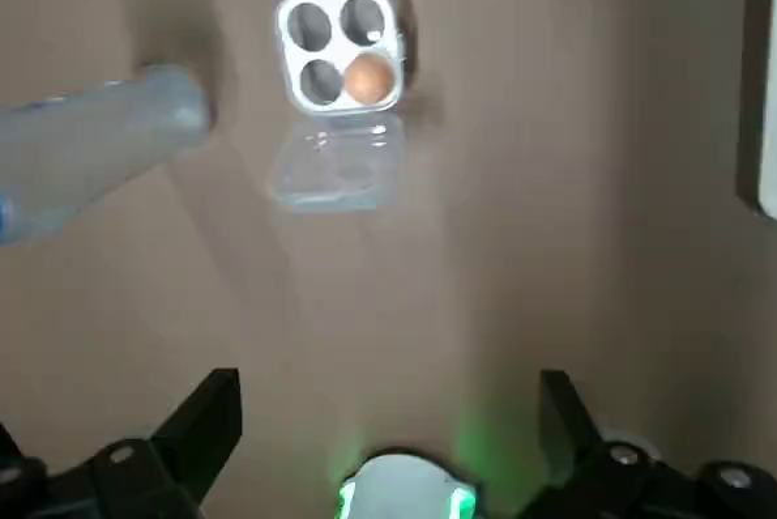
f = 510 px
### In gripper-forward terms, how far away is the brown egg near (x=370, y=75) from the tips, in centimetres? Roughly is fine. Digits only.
28

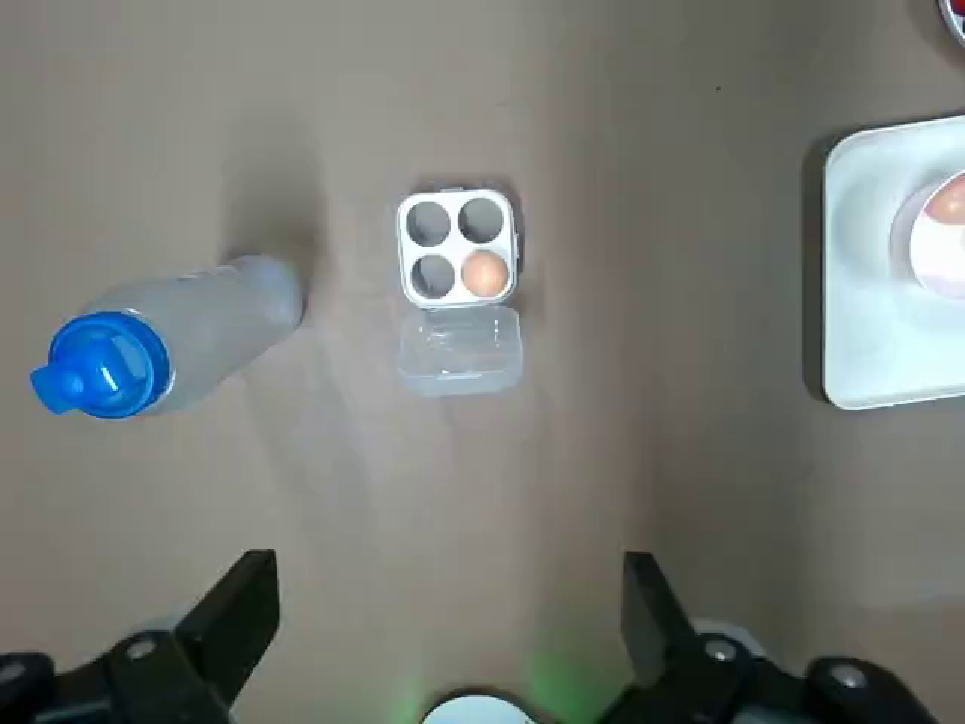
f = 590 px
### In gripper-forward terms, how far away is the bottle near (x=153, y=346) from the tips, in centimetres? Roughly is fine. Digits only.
19

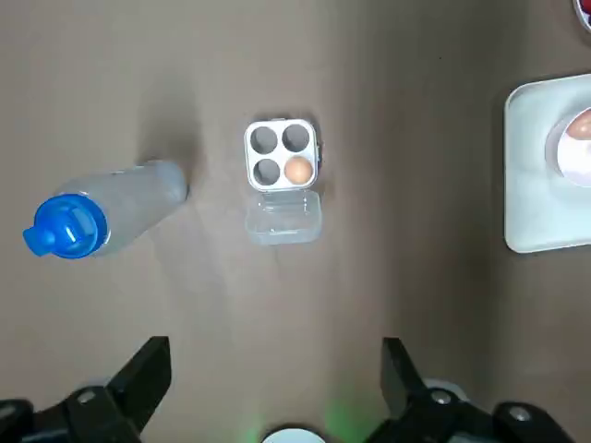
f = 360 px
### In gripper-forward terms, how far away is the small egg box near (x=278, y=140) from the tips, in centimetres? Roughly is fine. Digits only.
38

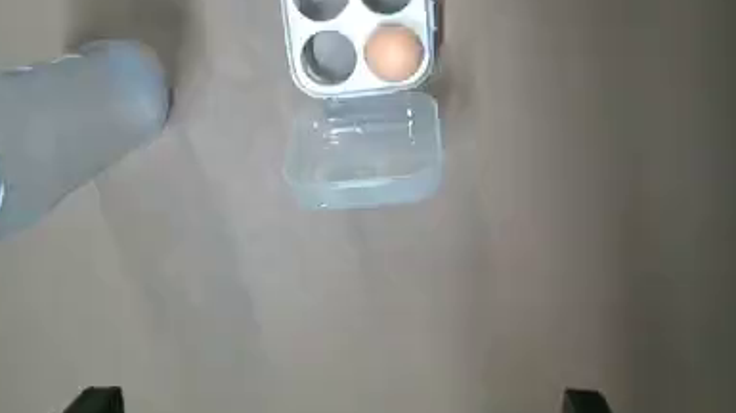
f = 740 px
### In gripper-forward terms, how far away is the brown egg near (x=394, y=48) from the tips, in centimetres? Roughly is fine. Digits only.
37

